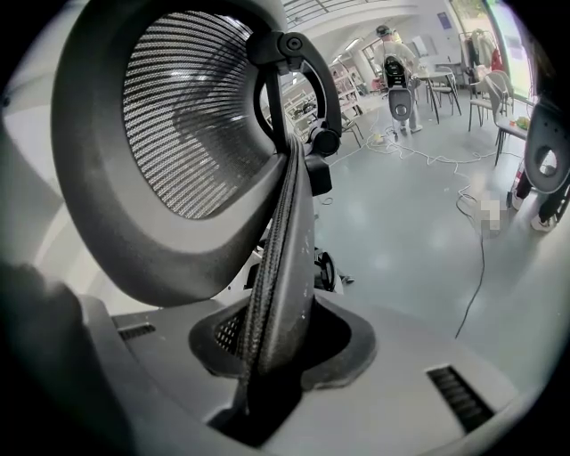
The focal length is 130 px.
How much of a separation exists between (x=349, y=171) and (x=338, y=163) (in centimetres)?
38.0

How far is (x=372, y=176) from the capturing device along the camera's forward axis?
4.522 feet

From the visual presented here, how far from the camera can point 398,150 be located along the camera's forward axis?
52.41 inches

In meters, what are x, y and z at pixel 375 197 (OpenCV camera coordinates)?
(0.897, -0.273, 1.205)

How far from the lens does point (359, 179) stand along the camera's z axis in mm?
1490

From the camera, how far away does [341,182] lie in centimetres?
166.8

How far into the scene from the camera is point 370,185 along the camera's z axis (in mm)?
1323

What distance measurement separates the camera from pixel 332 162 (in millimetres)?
2114

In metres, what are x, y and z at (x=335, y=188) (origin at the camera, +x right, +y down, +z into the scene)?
(0.636, -0.469, 1.670)

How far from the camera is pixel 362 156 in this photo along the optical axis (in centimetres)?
170.3

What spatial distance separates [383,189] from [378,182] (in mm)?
136

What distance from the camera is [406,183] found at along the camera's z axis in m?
1.039

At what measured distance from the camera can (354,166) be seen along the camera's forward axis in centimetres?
167.4

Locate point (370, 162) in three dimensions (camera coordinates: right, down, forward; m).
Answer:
(1.121, -0.821, 1.529)
